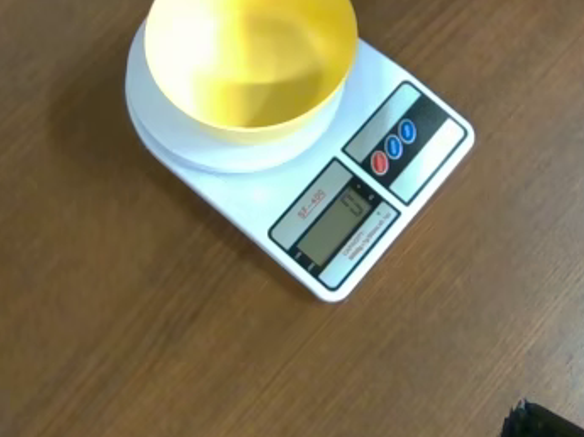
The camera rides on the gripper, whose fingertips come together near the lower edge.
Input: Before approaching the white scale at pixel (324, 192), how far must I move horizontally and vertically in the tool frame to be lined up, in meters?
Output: 0.044 meters right, then 0.057 meters down
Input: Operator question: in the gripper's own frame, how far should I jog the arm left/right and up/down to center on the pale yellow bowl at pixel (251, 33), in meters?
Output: 0.002 meters left, then 0.033 meters up
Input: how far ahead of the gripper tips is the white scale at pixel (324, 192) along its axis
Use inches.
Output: approximately 10.0 inches
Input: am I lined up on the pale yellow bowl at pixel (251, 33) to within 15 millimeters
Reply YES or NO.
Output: NO
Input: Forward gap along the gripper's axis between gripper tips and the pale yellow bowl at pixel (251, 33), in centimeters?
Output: approximately 30.5 centimeters
